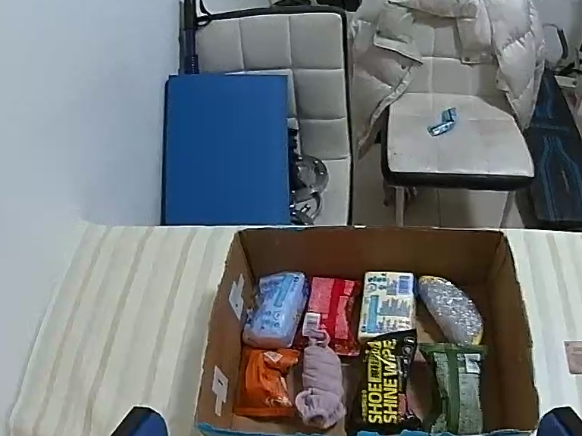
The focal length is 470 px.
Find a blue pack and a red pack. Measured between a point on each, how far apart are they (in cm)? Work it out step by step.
Blue pack: pixel (277, 308), depth ≈ 56.6 cm
Red pack: pixel (331, 303), depth ≈ 58.5 cm
Offset in the image plane ≈ 6.6 cm
Depth offset = 58.5 − 56.6 = 1.9 cm
Straight-line distance = √(offset in the image plane² + depth offset²) = √(6.6² + 1.9²) = 6.9 cm
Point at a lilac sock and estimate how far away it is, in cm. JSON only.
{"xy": [323, 389], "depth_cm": 50.9}
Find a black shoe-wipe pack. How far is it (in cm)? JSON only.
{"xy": [384, 386], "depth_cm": 52.0}
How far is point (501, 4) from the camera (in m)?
1.178
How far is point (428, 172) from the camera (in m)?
1.225
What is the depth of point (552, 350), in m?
0.582
